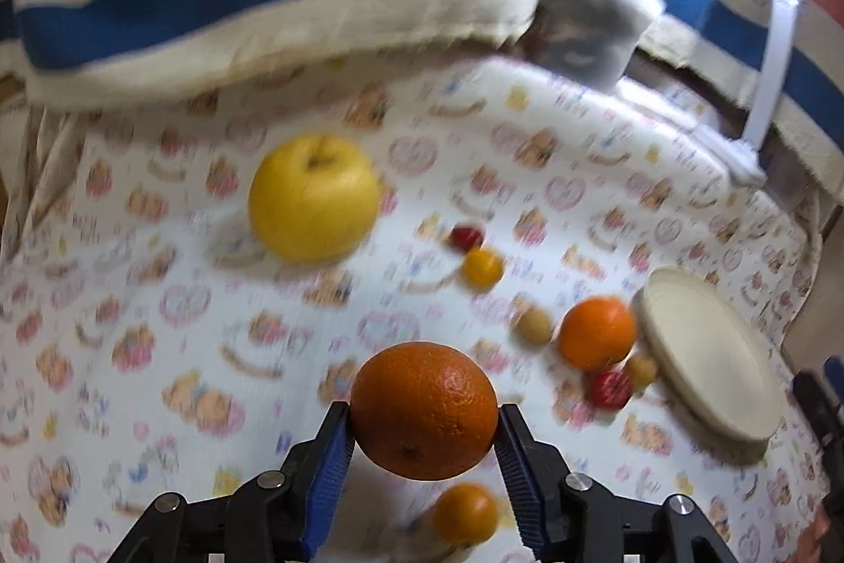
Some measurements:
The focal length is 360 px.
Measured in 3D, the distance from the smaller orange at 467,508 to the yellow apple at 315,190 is 176 mm.
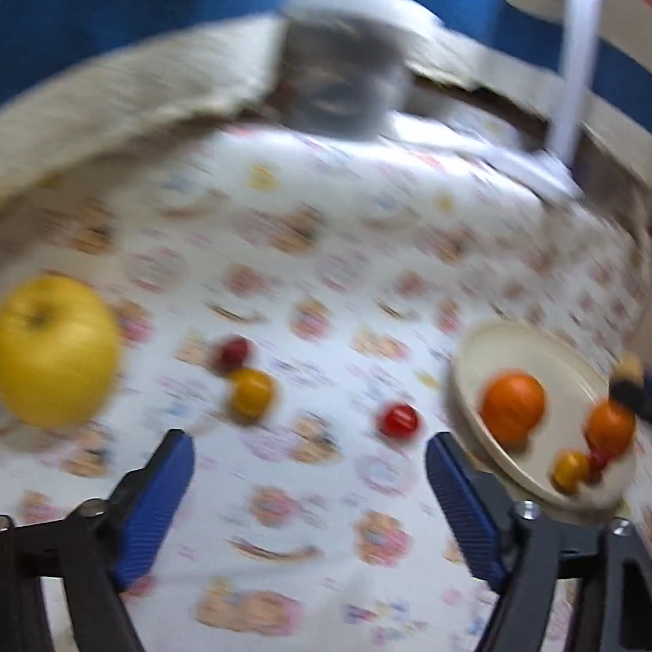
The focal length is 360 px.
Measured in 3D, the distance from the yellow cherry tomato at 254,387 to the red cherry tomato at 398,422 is 89 mm.
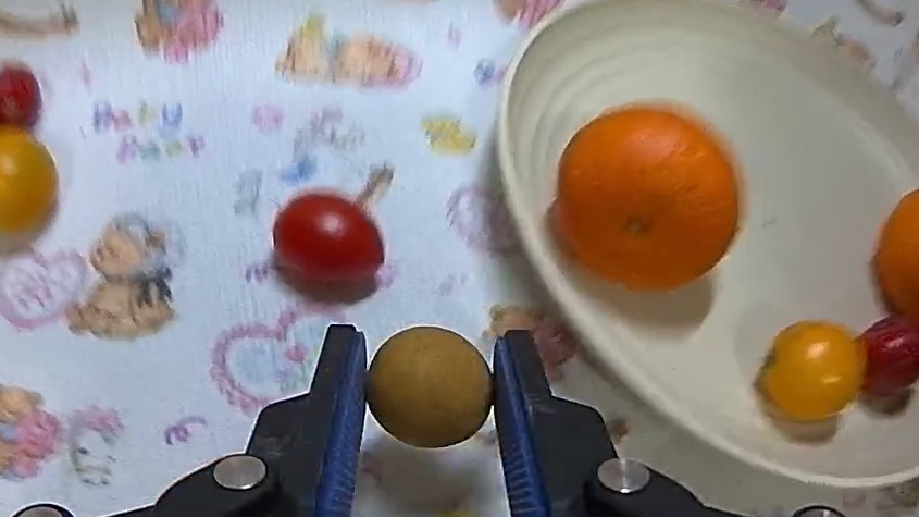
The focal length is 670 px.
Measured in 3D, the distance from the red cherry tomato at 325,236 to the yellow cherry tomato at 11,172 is 87 mm.
